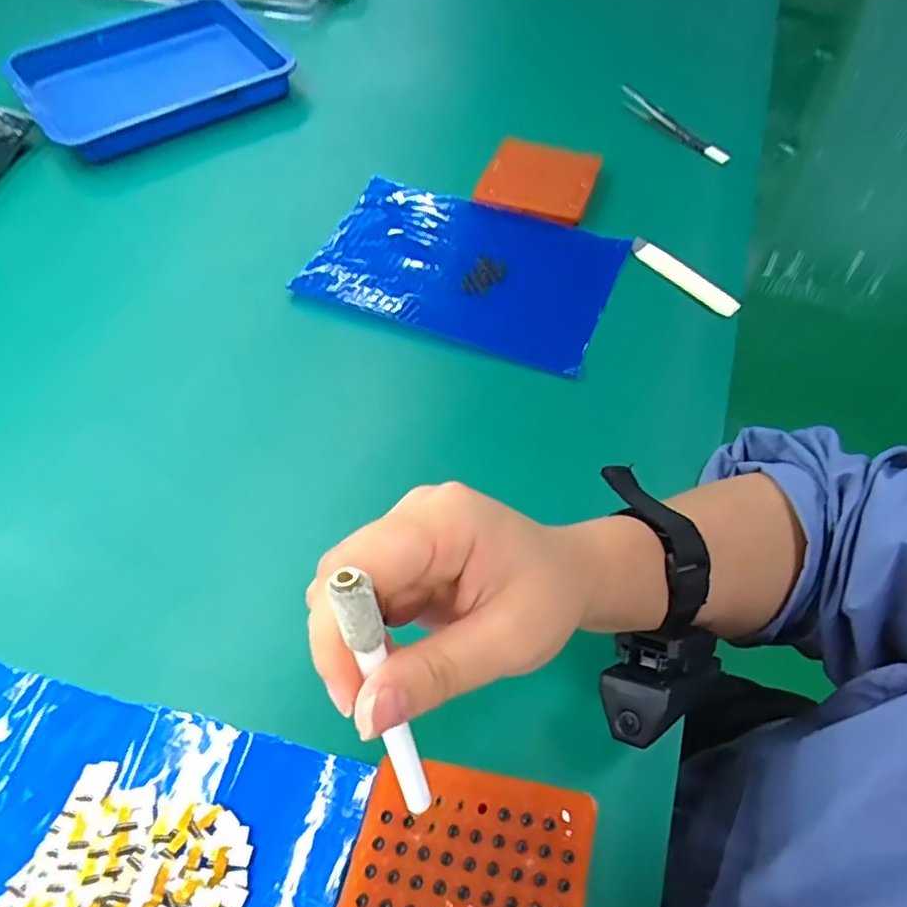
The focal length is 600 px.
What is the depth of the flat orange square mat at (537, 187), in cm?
50.0
